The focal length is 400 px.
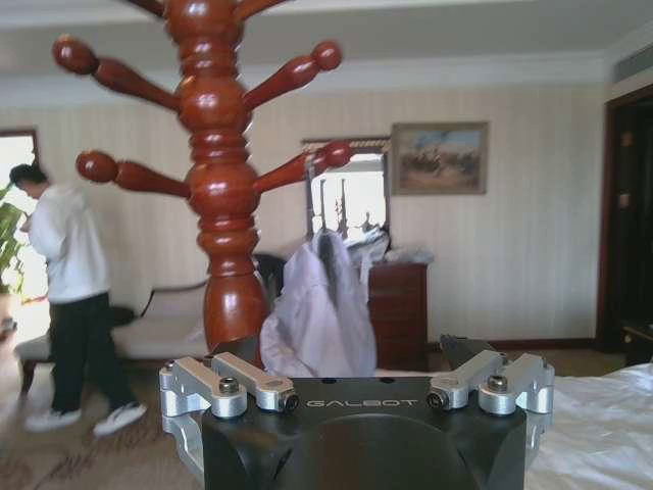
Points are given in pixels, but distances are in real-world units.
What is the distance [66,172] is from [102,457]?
2571mm

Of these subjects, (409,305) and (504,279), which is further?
(504,279)

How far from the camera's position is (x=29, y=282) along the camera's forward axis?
475.5 centimetres

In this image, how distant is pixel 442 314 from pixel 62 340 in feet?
9.52

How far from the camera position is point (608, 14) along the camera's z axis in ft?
8.73

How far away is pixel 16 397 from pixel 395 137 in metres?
3.57

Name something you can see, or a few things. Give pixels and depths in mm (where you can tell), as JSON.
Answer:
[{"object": "person", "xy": [66, 295], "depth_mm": 2402}, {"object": "stand", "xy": [216, 195], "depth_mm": 438}, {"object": "hanging clothes", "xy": [318, 322]}]

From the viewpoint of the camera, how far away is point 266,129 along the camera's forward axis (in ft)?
11.45

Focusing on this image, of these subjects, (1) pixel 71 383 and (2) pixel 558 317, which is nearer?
(1) pixel 71 383

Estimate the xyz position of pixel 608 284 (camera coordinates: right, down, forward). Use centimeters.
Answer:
(240.0, 29.0, 341.4)

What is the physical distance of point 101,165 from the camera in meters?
0.34

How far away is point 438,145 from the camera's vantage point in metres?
3.44

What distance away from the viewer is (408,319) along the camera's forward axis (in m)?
3.12

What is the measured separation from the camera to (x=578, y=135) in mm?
3400

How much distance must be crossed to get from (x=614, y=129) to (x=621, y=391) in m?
2.62

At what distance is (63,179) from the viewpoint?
357.3cm

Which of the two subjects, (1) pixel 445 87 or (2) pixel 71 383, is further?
(1) pixel 445 87

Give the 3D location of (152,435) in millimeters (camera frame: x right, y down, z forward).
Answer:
(-1064, 1120, 2415)
